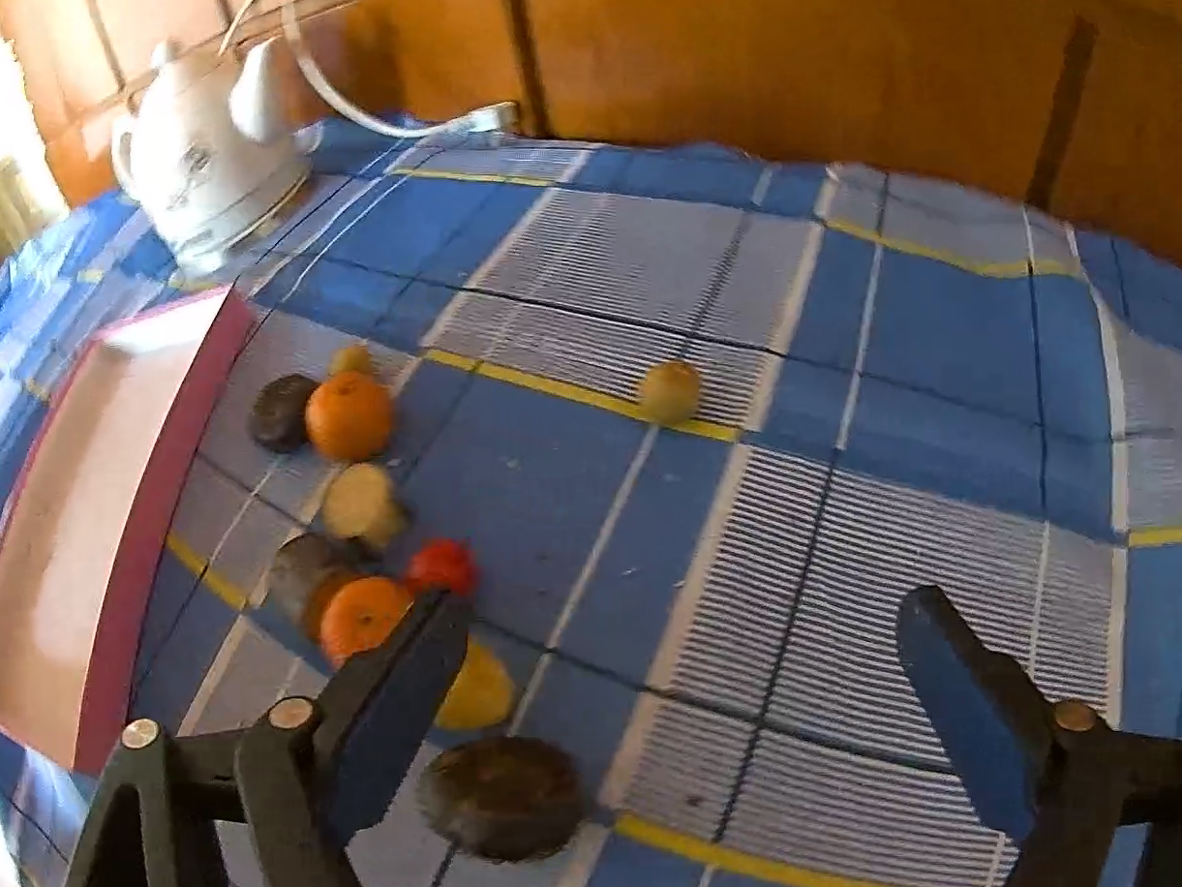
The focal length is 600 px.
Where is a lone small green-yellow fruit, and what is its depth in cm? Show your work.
Pixel: (671, 391)
Edges: (667, 427), (671, 359)
Span in pixels = √((671 − 667)² + (427 − 359)²) = 68 px
Actual span ≈ 2.8 cm
Distance = focal length × actual span ÷ span in pixels = 600 × 2.8 ÷ 68 = 24.7 cm
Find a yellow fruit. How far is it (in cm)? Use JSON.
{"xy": [480, 689], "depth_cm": 17.0}
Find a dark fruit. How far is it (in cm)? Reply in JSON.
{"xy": [501, 798], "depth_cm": 13.8}
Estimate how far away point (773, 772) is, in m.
0.167
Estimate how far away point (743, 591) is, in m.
0.207
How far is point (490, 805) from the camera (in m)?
0.134
